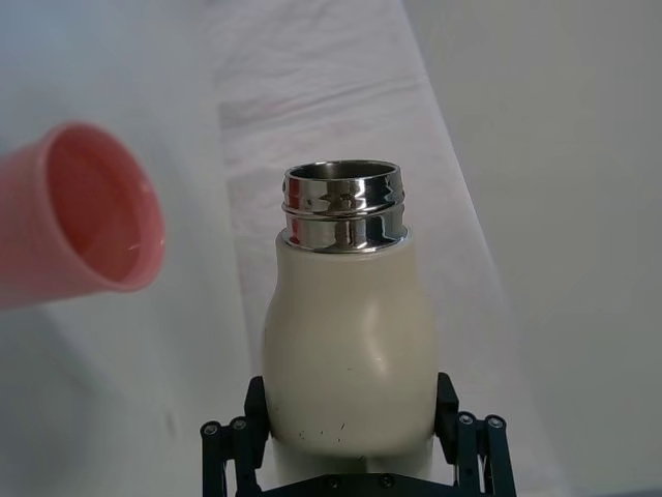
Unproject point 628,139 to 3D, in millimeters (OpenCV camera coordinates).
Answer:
(556, -219, 763)

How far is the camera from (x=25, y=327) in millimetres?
199

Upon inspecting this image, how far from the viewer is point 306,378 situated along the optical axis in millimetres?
140

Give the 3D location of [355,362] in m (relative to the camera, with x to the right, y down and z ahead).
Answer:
(0.007, 0.036, 0.135)

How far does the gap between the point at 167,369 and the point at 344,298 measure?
225 mm

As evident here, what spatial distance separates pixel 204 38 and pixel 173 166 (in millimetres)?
312

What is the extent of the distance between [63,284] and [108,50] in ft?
0.93

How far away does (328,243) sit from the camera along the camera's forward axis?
0.430 feet

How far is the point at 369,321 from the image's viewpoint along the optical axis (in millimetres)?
135

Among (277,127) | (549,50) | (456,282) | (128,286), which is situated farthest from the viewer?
(549,50)

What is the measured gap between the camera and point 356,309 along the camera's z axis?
13.4 cm

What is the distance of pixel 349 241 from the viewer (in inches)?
5.13

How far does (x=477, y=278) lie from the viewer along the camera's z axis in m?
0.50

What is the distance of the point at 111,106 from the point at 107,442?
0.815ft

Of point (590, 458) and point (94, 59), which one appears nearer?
point (94, 59)

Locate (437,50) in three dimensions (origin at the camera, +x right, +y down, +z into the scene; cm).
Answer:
(22.9, -45.8, 90.4)

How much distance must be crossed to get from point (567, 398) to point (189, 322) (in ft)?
2.05

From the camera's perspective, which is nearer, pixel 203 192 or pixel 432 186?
pixel 203 192

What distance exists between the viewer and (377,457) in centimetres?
14.3

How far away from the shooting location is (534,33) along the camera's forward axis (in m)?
0.84

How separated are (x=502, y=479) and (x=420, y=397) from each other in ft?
0.12

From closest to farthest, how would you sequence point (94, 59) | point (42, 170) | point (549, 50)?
point (42, 170), point (94, 59), point (549, 50)
